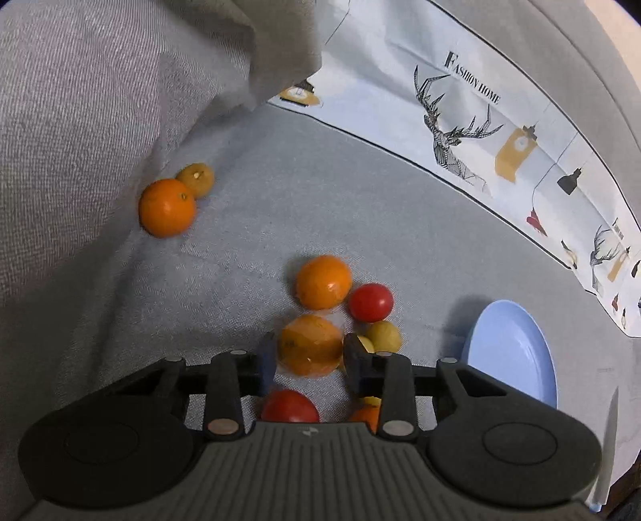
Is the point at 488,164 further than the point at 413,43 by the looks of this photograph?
Yes

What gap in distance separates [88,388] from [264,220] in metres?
0.17

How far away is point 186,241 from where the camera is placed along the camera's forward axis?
0.620ft

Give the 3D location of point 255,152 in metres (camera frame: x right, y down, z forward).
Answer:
(-0.051, -0.104, 0.249)

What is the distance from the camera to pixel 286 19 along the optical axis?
0.11 meters

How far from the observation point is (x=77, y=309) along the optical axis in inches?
5.39

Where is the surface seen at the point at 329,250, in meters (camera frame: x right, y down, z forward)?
(0.013, -0.013, 0.233)

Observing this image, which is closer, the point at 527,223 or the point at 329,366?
the point at 329,366

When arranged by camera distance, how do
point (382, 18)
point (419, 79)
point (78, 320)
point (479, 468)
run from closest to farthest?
point (479, 468)
point (78, 320)
point (382, 18)
point (419, 79)

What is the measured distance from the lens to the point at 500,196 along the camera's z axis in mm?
421

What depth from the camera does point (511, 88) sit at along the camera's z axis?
13.34 inches

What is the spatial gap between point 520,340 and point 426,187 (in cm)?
22.0

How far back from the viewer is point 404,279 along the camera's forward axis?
0.25 metres

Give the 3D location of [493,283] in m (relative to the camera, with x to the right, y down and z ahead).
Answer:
(0.218, 0.019, 0.309)

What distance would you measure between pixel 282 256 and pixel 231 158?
0.326 ft

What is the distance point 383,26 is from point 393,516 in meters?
0.46

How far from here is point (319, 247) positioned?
0.754 ft

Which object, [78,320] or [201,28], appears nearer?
[201,28]

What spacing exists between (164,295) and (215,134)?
15.7 centimetres

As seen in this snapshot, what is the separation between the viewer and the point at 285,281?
0.674ft

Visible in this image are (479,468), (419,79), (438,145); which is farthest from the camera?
(438,145)

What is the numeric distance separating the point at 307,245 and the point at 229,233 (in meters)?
0.06

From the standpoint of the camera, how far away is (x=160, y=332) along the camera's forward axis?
157 millimetres
